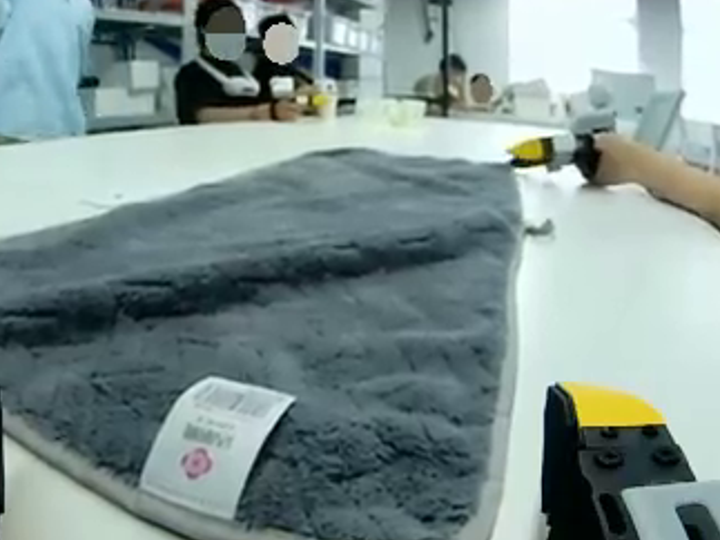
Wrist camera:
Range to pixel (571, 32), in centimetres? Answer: It's about 476.9 centimetres away.
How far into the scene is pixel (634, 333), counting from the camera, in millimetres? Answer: Pixel (634, 333) sits about 227 millimetres away.
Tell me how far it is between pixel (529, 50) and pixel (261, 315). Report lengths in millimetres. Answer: That's roughly 5859 millimetres.
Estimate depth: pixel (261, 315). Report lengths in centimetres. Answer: 20.8 centimetres.
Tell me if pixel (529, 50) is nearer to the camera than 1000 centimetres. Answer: Yes
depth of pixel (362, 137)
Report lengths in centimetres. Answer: Around 109.5 centimetres.
